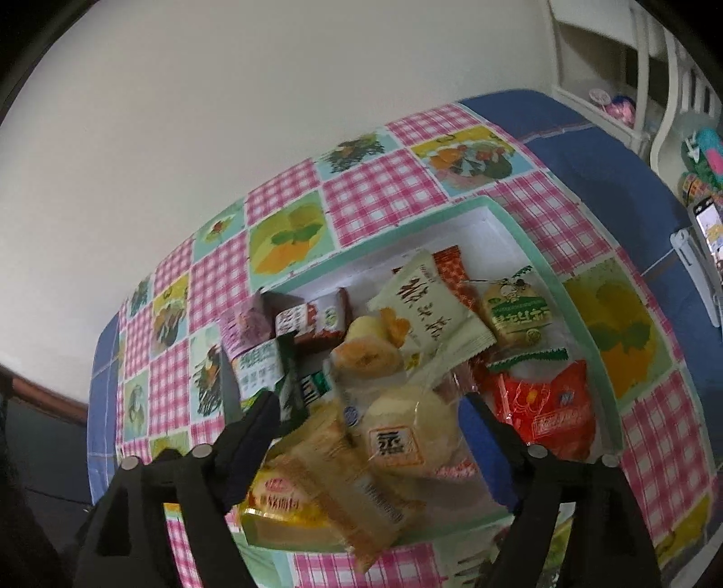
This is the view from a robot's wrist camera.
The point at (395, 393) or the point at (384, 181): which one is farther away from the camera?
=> the point at (384, 181)
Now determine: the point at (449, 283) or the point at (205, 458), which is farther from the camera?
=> the point at (449, 283)
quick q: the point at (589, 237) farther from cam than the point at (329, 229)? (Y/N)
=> N
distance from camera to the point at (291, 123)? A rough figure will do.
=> 328 mm
